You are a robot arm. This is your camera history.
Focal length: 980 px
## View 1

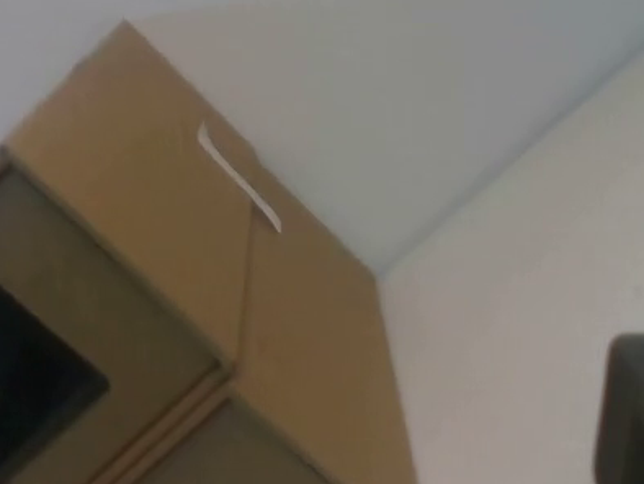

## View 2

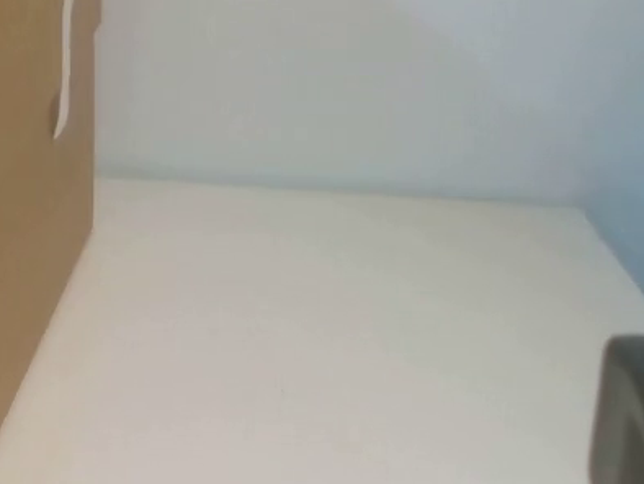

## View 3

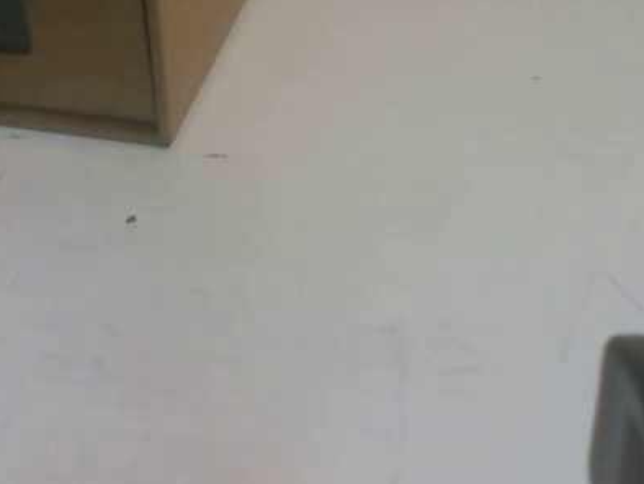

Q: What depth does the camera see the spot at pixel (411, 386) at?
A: ~29.1 centimeters.
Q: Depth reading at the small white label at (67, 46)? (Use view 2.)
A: ~51.0 centimeters.
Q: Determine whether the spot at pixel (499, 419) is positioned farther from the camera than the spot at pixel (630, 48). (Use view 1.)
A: No.
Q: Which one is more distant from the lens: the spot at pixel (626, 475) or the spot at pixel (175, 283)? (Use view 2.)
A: The spot at pixel (175, 283).
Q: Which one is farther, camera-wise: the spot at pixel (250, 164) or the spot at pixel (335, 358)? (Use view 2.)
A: The spot at pixel (250, 164).
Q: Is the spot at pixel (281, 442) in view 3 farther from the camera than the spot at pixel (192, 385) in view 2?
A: No.
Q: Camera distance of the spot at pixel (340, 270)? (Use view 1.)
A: ~74.4 centimeters.
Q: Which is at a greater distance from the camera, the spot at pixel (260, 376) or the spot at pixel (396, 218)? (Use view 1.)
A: The spot at pixel (396, 218).
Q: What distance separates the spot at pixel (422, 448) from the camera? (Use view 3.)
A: ~27.4 centimeters.
